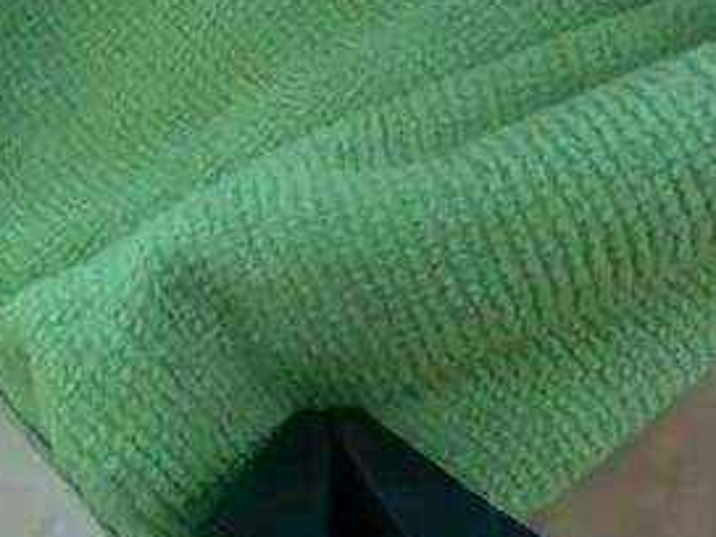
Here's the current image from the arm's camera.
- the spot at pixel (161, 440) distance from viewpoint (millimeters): 99
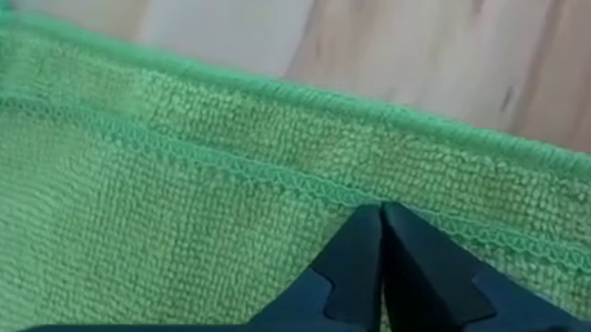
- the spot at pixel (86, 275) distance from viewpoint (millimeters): 131
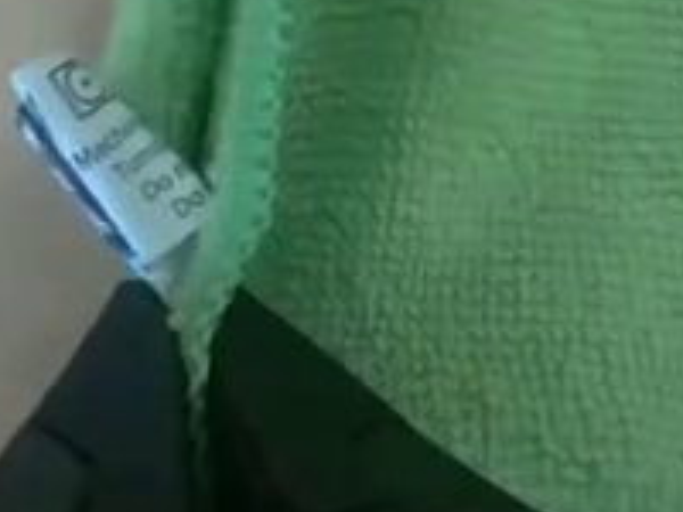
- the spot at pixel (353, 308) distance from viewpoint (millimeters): 123
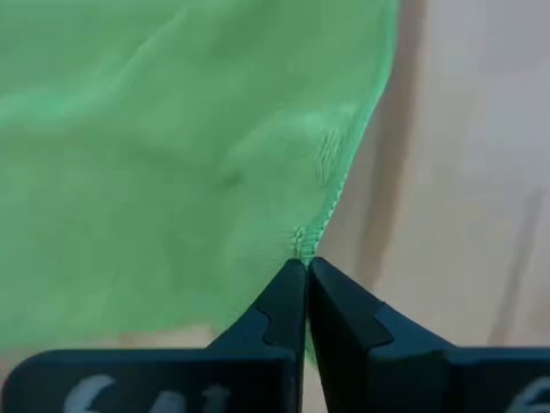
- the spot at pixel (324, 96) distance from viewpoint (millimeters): 189
